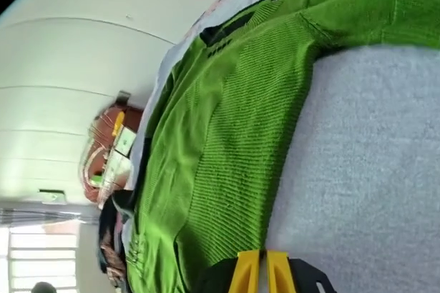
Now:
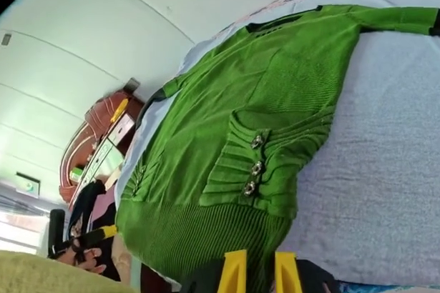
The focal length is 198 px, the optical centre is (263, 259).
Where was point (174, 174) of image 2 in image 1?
[154, 273]
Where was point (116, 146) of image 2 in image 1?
[126, 155]
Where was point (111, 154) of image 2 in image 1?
[123, 163]
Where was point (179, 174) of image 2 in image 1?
[157, 274]
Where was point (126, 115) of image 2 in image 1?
[125, 128]
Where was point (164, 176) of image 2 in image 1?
[150, 265]
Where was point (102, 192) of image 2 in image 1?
hidden
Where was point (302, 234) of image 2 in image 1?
out of view
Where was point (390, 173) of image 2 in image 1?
out of view
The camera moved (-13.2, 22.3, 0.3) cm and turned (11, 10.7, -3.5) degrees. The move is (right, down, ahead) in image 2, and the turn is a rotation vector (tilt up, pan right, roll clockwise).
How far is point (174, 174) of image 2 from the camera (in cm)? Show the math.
Same point in image 1: (154, 273)
Lens distortion: too large to triangulate
Depth ≈ 30.3 cm
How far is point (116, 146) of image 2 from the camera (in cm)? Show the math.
Same point in image 1: (126, 155)
Lens distortion: too large to triangulate
Depth ≈ 117.8 cm
